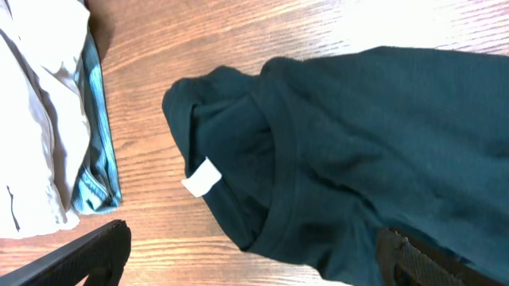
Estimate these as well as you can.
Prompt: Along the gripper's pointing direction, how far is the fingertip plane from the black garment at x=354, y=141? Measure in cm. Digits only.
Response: 14.0

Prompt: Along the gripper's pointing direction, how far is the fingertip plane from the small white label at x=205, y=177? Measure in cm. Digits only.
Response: 15.5

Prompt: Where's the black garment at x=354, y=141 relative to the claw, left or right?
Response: right

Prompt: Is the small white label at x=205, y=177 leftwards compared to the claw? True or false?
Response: True

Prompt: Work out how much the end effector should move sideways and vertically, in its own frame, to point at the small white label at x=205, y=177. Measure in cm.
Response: left by 5.1, then down by 7.8

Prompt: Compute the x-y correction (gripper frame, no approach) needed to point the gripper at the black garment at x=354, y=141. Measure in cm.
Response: right by 9.0, then down by 2.9

